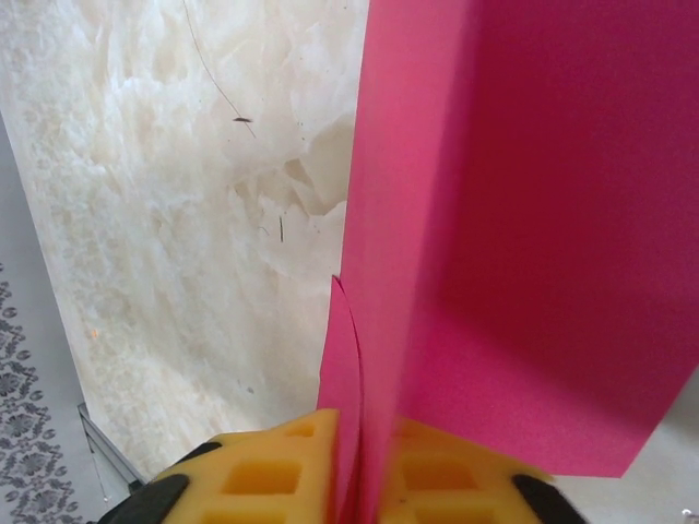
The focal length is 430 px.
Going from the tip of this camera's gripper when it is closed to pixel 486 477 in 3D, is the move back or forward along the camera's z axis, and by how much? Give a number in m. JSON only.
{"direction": "back", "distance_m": 0.030}

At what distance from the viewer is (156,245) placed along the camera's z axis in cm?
24.7

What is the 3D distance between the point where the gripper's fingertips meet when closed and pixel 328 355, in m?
0.07

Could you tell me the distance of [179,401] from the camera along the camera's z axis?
0.28 metres

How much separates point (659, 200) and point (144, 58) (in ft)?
0.71

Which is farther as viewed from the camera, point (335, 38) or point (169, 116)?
point (169, 116)

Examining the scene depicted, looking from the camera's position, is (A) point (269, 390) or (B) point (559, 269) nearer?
(B) point (559, 269)

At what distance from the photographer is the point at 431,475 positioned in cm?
7.0

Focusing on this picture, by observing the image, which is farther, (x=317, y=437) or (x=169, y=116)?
(x=169, y=116)

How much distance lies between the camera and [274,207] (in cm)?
16.1

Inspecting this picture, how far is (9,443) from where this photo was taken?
53.9 centimetres

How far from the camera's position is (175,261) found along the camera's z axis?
0.23 metres

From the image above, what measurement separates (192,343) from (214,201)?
97mm

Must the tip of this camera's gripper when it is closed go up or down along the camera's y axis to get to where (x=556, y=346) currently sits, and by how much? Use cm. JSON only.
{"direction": "up", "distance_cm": 1.8}

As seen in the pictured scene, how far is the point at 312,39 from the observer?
127mm

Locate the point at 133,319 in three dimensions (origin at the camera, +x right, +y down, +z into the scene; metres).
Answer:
(-0.158, 0.038, 0.312)

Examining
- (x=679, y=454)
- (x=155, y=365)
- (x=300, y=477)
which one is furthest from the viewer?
(x=155, y=365)

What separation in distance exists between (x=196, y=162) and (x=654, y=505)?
19.6cm

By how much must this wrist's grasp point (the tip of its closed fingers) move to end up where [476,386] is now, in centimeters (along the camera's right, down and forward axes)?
(3.0, -0.6, 1.1)

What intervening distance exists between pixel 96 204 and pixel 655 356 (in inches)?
13.19

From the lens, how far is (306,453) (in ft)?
0.23

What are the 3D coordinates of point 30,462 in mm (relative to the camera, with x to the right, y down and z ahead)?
(-419, 256, 557)

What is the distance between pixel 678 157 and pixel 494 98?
0.04 metres

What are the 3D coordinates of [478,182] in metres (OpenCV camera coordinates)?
(0.028, -0.018, 0.092)

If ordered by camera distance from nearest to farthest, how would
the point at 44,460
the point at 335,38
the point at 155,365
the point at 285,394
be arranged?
the point at 335,38 → the point at 285,394 → the point at 155,365 → the point at 44,460

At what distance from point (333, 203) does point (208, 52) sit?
0.09 metres

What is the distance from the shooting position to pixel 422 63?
3.88 inches
